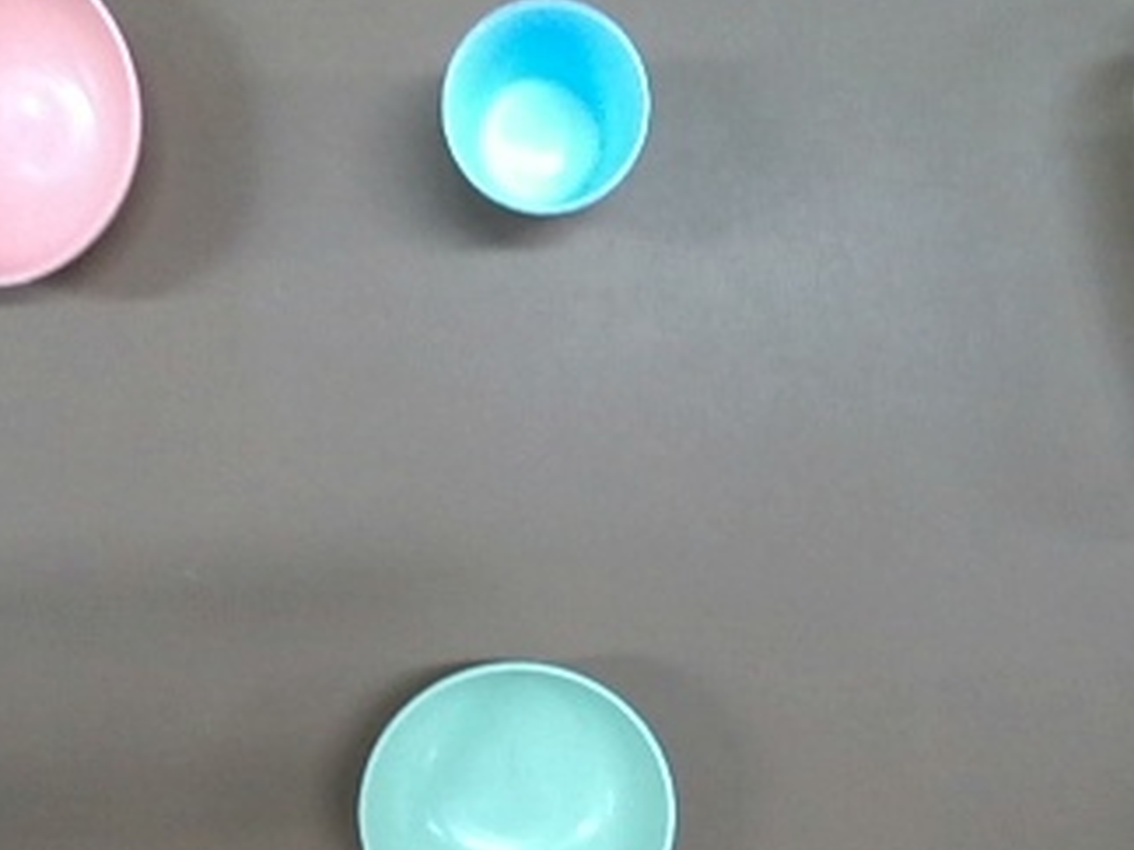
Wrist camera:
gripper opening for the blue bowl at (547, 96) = 0.08 metres
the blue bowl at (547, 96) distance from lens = 0.56 metres
